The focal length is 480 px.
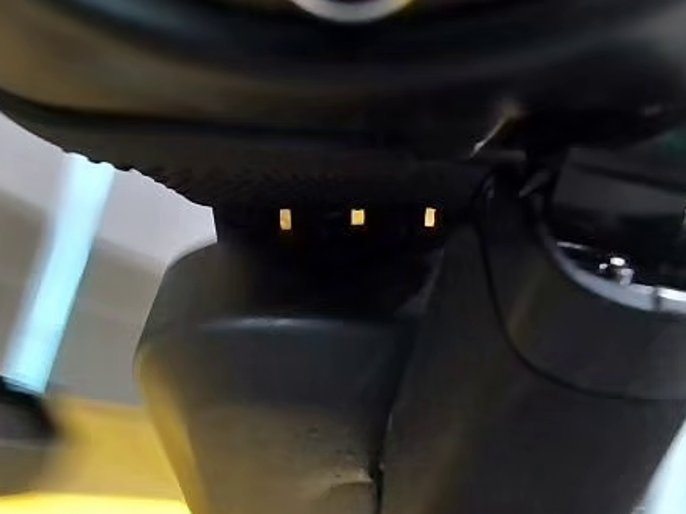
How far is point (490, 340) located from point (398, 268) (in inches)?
0.93

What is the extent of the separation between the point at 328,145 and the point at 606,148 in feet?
0.12

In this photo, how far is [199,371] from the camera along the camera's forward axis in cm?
8.9

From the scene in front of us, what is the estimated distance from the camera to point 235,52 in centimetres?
5.6

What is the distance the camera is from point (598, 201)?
0.219 feet

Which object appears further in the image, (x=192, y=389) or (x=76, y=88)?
(x=192, y=389)

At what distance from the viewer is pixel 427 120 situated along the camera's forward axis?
6.0cm

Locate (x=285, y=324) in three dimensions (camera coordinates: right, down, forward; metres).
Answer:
(-0.010, 0.012, 0.083)

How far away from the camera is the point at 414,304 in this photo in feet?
0.27

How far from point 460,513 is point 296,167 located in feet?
0.22

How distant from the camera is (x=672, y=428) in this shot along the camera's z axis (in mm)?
72

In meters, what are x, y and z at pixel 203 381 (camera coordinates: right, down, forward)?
(-0.026, 0.023, 0.089)

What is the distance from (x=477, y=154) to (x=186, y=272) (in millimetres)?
61

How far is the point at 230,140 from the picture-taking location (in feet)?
0.21

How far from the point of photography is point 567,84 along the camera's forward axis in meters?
0.06

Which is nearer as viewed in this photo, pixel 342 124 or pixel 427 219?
pixel 342 124

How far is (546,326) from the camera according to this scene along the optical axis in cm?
6.5

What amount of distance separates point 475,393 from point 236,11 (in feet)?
0.20

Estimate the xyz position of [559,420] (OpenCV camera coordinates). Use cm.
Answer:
(3.4, 2.5, 7.1)

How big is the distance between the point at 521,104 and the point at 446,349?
3.9cm

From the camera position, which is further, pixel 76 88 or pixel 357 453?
pixel 357 453
